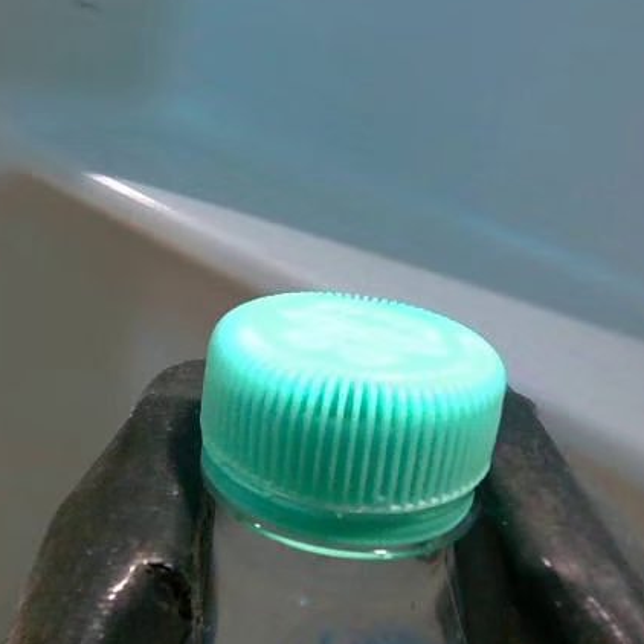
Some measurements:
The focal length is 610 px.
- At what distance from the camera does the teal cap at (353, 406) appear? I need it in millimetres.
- Roughly 58 millimetres.
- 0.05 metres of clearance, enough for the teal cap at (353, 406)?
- yes
